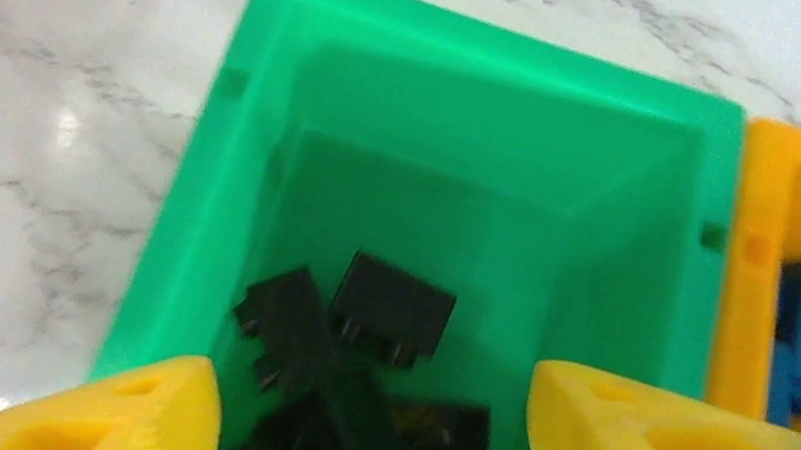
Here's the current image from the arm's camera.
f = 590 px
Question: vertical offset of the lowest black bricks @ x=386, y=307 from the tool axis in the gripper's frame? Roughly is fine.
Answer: Move the gripper 0.03 metres down.

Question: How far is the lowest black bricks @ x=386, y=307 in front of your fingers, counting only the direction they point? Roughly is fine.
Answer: About 0.06 metres along the axis.

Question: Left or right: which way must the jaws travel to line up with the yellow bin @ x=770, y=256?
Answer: Easy: right.

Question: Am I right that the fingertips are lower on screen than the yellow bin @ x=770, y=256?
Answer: Yes.

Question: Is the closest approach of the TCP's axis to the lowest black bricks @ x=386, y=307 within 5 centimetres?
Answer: Yes

